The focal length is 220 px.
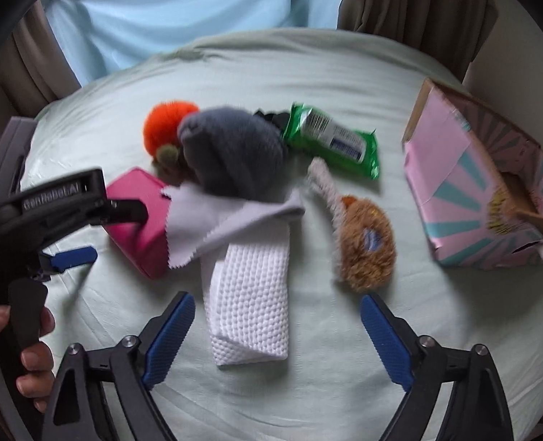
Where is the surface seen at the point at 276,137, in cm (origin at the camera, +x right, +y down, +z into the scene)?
(0.4, -7.2, 18.4)

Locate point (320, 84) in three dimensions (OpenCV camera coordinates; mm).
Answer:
(81, -230, 316)

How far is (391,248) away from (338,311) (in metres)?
0.062

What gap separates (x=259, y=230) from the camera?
15.5cm

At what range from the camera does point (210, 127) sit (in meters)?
0.151

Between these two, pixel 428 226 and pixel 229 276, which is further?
pixel 428 226

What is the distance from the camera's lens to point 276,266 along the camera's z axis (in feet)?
0.480

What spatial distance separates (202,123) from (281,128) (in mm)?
86

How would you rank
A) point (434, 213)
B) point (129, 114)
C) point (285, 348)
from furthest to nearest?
point (129, 114) → point (434, 213) → point (285, 348)

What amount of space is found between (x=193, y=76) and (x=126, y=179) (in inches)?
12.69

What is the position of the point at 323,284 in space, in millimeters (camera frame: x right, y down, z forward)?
(41, 50, 164)

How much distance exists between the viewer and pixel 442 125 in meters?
0.142

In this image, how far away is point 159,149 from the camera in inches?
7.49

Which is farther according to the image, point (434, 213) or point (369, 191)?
point (369, 191)

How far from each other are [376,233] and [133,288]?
206 millimetres

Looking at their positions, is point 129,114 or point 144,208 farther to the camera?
point 129,114

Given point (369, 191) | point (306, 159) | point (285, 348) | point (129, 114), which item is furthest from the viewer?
point (129, 114)

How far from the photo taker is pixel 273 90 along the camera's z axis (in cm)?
30.9

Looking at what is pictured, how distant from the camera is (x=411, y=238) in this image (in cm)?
18.0

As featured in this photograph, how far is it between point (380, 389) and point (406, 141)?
0.263 meters

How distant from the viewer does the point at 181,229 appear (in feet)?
0.503

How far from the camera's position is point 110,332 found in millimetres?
140

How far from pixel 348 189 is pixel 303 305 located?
120 millimetres
